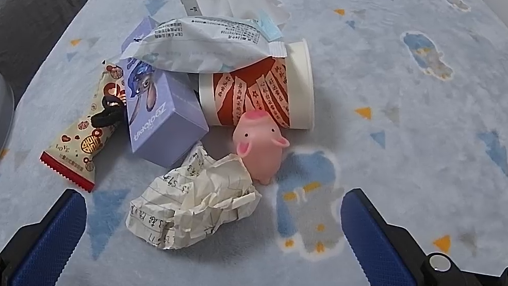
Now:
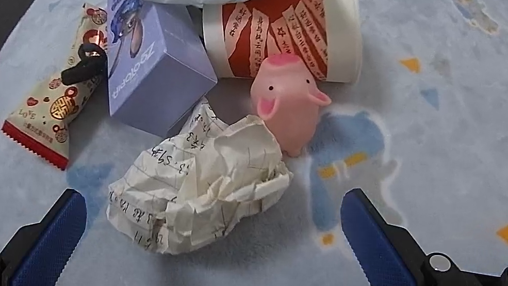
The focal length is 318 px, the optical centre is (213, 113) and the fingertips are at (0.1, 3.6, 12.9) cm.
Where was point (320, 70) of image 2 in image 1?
[284, 121]
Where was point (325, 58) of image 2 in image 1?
[287, 113]
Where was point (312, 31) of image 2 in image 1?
[277, 93]
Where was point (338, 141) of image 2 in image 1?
[298, 173]
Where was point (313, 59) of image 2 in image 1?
[278, 113]
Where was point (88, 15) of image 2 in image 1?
[108, 71]
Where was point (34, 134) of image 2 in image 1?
[67, 164]
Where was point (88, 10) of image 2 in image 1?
[108, 66]
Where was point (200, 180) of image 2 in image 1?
[196, 196]
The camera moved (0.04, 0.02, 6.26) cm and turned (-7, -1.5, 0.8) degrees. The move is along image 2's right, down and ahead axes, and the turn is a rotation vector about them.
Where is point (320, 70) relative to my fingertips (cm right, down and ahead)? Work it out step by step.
Same point in image 1: (284, 121)
Lens distortion: too large to triangulate
Depth ≈ 15.7 cm
Right of the camera ≈ 5.5 cm
Down from the camera ≈ -2.2 cm
From the fingertips = (right, down, depth) − fingertips = (5.5, -2.2, 15.7) − (0.1, 3.6, 12.9) = (5.4, -5.8, 2.8) cm
If I closed now, would that point be between the fingertips? no
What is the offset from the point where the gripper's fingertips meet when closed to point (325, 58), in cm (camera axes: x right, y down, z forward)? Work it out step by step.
Same point in image 1: (287, 113)
Lens distortion: too large to triangulate
Depth ≈ 15.0 cm
Right of the camera ≈ 5.6 cm
Down from the camera ≈ -2.7 cm
From the fingertips = (right, down, depth) − fingertips = (5.6, -2.7, 15.0) − (0.1, 3.6, 12.9) = (5.5, -6.3, 2.1) cm
If I closed now, would that point be between the fingertips? no
